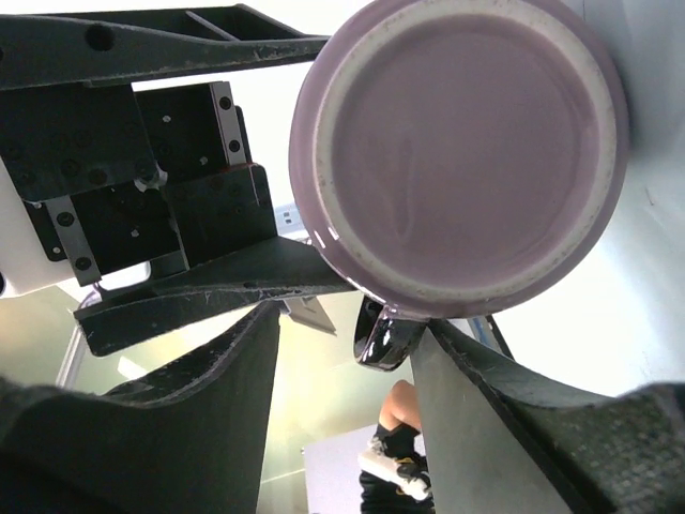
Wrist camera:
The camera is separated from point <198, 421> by 6.6 centimetres.
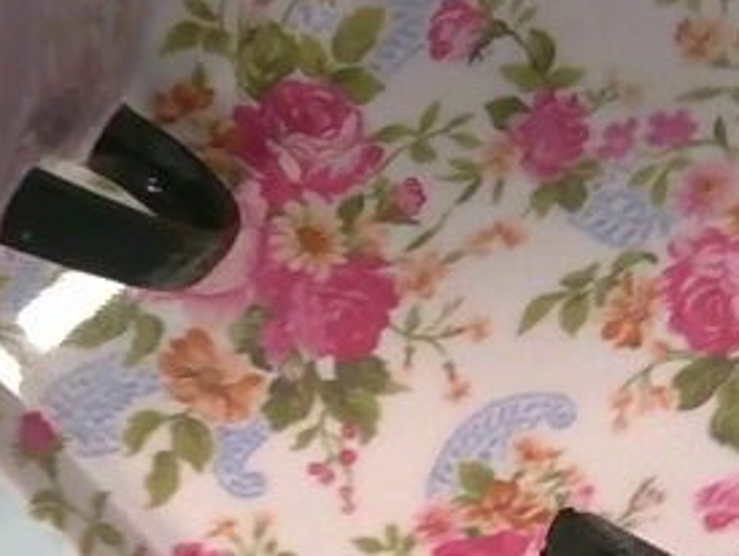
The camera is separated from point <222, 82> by 22.3 centimetres.
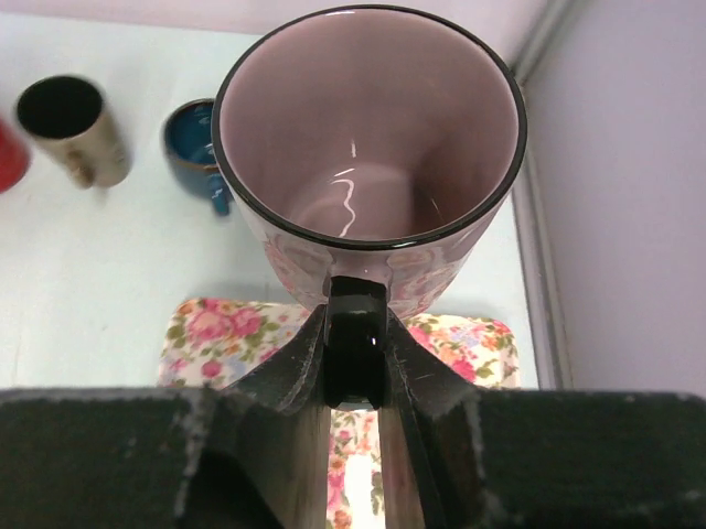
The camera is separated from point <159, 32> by 48.8 centimetres.
